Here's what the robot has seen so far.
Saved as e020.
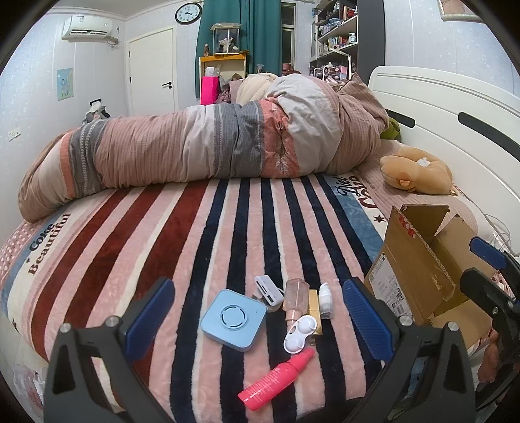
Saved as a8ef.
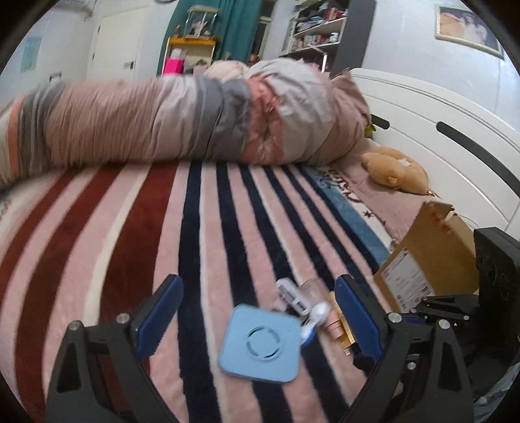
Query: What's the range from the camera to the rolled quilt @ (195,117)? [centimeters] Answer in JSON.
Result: {"value_cm": 41.8}
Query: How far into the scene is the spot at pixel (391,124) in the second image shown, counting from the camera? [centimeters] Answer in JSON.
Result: {"value_cm": 81.7}
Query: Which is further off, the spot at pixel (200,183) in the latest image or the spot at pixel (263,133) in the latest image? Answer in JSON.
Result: {"value": "spot at pixel (263,133) in the latest image"}
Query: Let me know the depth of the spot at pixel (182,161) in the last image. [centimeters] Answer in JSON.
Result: {"value_cm": 50.8}
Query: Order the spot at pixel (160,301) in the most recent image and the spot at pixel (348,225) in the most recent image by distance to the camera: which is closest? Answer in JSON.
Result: {"value": "spot at pixel (160,301) in the most recent image"}
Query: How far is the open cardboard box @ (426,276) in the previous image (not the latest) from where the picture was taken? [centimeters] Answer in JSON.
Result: {"value_cm": 16.5}
